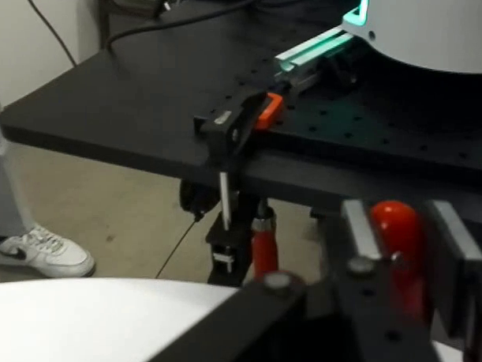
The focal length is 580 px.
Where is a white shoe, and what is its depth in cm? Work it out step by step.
Pixel: (44, 250)
Edges: (37, 271), (47, 229)
Apparent span = sqrt((47 - 37)^2 + (271 - 229)^2) = 43 px
True span: about 10.8 cm
Distance from the camera = focal length * true span / apparent span = 580 * 10.8 / 43 = 145.7 cm
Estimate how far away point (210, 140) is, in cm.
35.9
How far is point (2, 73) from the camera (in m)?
1.77
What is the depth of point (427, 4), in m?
0.41
